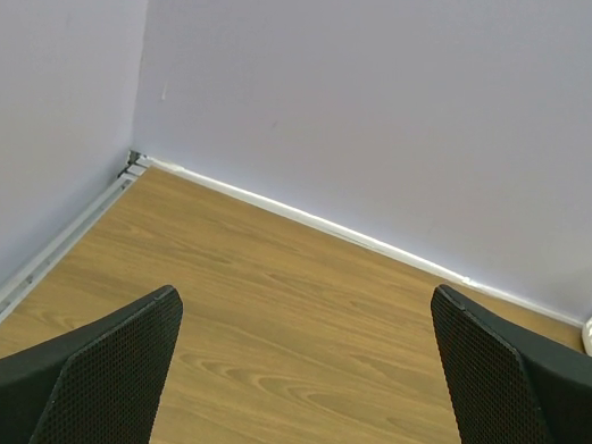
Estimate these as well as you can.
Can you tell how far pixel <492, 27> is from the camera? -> Roughly 56.7 cm
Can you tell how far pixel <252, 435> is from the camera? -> Roughly 42.3 cm
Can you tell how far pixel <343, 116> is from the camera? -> Roughly 66.3 cm
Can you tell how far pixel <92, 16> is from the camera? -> Roughly 51.1 cm
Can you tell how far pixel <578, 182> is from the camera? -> Roughly 65.2 cm
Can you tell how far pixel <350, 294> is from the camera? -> Roughly 63.2 cm
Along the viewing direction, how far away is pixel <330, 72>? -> Roughly 63.3 cm
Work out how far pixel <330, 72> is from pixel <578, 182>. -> Roughly 41.1 cm
